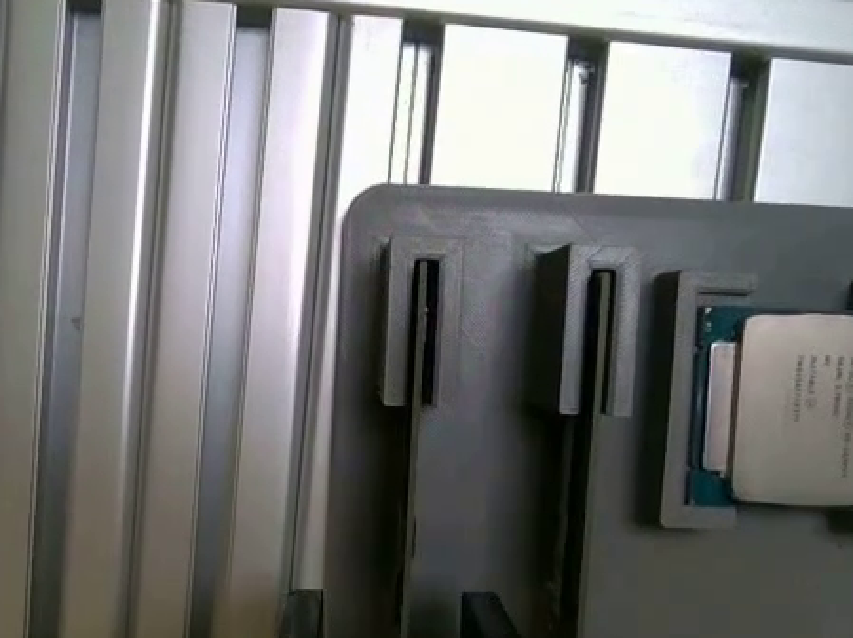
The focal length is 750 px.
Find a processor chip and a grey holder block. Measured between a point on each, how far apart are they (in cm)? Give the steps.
Processor chip: pixel (821, 386), depth ≈ 16.2 cm
Grey holder block: pixel (682, 291), depth ≈ 16.3 cm
Offset across the image ≈ 3.7 cm
Depth offset = 16.3 - 16.2 = 0.1 cm
Distance = sqrt(offset across the image^2 + depth offset^2) = sqrt(3.7^2 + 0.1^2) = 3.7 cm
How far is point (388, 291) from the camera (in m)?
0.15
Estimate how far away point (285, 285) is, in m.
0.18
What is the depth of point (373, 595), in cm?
17.9
